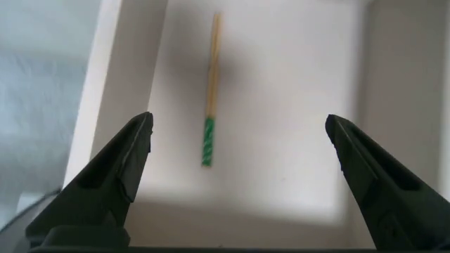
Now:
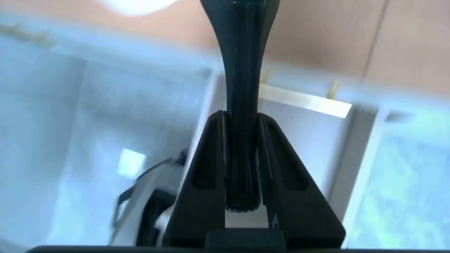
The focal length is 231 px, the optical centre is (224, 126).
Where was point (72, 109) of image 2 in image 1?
out of view
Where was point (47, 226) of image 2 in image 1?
out of view
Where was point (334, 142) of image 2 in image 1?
[342, 103]
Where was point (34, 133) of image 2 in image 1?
out of view
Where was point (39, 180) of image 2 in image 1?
out of view
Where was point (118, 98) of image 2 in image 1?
out of view
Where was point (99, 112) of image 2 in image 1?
out of view
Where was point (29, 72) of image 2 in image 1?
out of view
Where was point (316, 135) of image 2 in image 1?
[314, 97]
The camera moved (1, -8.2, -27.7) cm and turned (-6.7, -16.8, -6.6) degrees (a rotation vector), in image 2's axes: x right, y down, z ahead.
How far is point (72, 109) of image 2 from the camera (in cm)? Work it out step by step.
Same point in image 1: out of view, so can't triangulate
Depth ≈ 117.4 cm
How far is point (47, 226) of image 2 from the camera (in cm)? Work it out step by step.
Same point in image 1: out of view, so can't triangulate
Depth ≈ 128.9 cm
